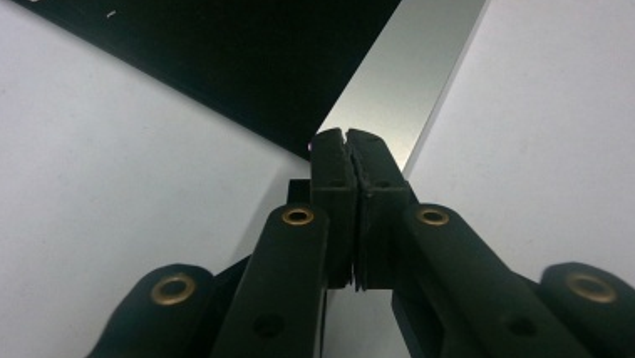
Which is nearest the camera out of the surface at <278, 189> and the surface at <377, 276>?
The surface at <377, 276>.
In this picture, how far from the camera is the surface at <129, 119>? Spell it out.
Eleven centimetres.
depth from camera for the surface at <108, 131>
Spell it out.
Eleven centimetres.
How far are the surface at <377, 276> and the surface at <5, 146> from each other? Spell it out.
Eleven centimetres.
what is distance between the surface at <272, 81> and the surface at <129, 119>
Spell it out.
Five centimetres.
